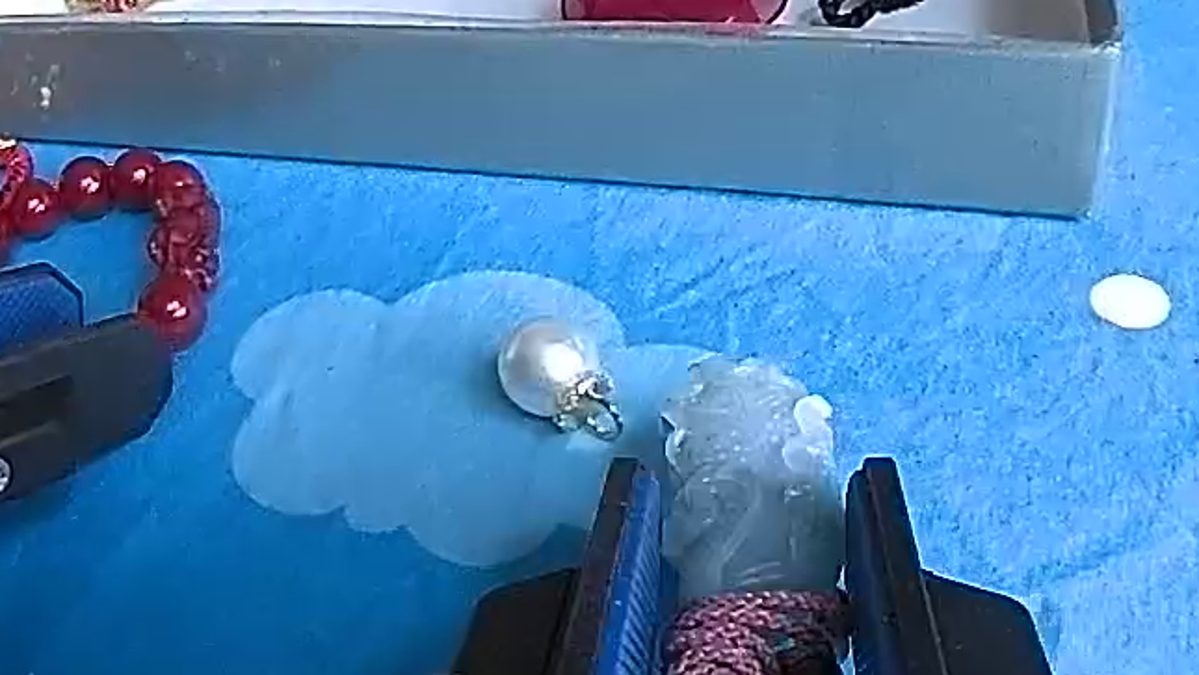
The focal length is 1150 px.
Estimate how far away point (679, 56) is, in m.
0.180
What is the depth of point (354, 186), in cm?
20.4
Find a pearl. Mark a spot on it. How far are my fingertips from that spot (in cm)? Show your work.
Where the fingertips would meet: pixel (765, 535), depth: about 12.9 cm
Pearl: pixel (556, 380), depth: about 15.1 cm
Ahead = object depth - fingertip depth = 15.1 - 12.9 = 2.2 cm
Right of the fingertips: about -2.8 cm
Down from the fingertips: about -1.5 cm
Distance = sqrt(ahead^2 + right^2 + down^2) = sqrt(2.2^2 + (-2.8)^2 + (-1.5)^2) = 3.9 cm
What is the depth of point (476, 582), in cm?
13.5
